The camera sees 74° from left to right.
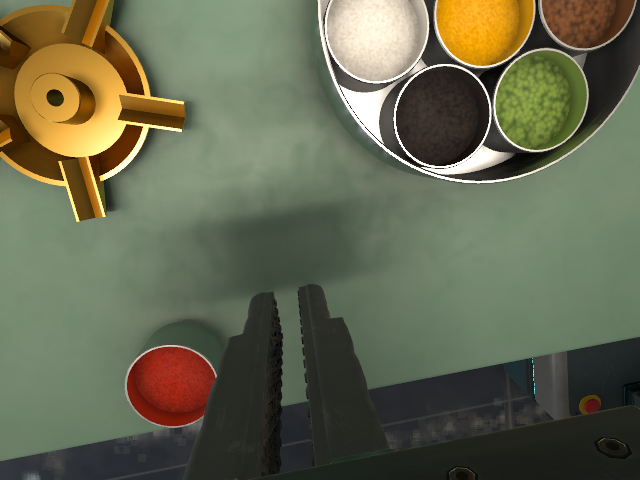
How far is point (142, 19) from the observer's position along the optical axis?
0.256 m

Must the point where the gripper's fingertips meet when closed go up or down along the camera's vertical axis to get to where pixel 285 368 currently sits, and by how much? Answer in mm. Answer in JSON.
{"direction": "down", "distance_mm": 59}

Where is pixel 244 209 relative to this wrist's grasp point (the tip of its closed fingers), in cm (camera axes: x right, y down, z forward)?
(-3.6, -5.5, 7.9)

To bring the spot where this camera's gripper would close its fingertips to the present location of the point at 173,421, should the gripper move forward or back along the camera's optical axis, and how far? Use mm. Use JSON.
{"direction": "forward", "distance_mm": 71}

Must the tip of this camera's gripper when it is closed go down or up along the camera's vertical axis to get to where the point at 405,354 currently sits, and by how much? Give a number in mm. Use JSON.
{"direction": "down", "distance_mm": 50}

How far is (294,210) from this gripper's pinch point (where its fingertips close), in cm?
9.9

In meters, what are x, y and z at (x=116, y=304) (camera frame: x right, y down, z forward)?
(-0.139, 0.044, 0.290)

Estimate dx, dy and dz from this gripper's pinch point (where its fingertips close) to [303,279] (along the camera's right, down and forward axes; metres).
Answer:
(0.003, -0.007, 0.093)

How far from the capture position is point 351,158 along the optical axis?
283mm

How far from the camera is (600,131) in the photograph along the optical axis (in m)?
0.294

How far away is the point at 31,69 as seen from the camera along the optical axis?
253mm

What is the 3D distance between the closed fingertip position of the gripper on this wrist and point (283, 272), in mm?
92

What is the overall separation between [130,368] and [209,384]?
0.051 metres

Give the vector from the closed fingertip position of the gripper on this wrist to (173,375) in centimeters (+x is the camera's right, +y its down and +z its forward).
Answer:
(-8.1, 5.3, 7.2)

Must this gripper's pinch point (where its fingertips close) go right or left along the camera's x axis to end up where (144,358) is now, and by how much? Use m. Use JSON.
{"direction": "left", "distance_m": 0.099}

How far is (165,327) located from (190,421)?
2.48 inches

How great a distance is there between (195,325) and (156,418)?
62mm

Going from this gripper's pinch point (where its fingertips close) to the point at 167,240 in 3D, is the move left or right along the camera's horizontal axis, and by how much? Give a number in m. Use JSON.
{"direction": "left", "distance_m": 0.087}

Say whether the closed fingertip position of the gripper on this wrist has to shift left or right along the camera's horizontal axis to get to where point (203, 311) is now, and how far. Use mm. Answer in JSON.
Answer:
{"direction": "left", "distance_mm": 67}

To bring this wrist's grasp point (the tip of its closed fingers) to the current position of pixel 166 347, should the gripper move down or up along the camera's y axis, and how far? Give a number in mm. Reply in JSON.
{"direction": "down", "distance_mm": 34}
